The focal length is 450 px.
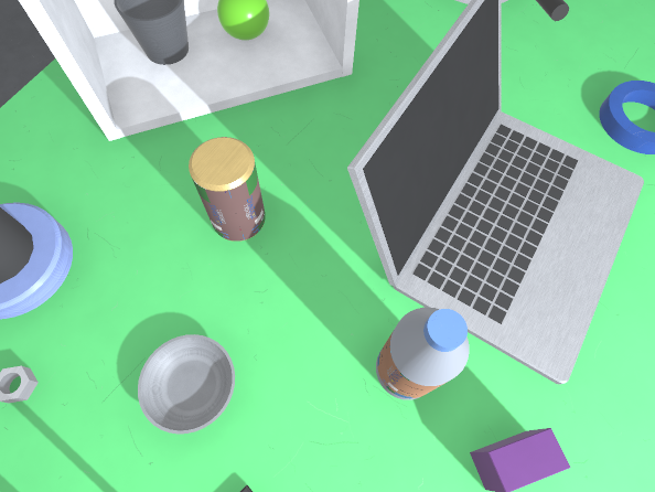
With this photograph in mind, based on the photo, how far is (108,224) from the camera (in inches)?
21.85

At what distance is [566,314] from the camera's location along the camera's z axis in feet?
1.67

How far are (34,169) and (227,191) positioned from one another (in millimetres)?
318

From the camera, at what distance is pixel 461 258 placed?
1.753ft

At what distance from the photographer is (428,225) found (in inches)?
21.36

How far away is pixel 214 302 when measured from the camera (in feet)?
1.70

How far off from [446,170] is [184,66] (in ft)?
1.31

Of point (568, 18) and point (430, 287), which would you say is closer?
point (430, 287)

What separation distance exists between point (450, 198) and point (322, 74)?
260 mm

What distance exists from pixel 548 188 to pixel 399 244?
0.24m

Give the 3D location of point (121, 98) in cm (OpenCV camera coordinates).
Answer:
(-28.2, -20.2, 61.9)

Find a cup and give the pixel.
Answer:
(151, 3)

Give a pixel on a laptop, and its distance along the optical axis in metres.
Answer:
(491, 204), 0.567 metres

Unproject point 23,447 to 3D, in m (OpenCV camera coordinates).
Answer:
(-0.301, 0.199, 0.448)

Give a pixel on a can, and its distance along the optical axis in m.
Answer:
[228,186], 0.442 m

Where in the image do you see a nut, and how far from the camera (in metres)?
(6, 381), 0.466 metres

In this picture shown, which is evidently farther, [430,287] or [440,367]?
[430,287]

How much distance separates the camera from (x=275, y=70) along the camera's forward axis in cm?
64.9

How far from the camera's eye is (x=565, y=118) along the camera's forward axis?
2.120 ft

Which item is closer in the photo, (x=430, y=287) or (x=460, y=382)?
(x=460, y=382)

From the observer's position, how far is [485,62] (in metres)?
0.53
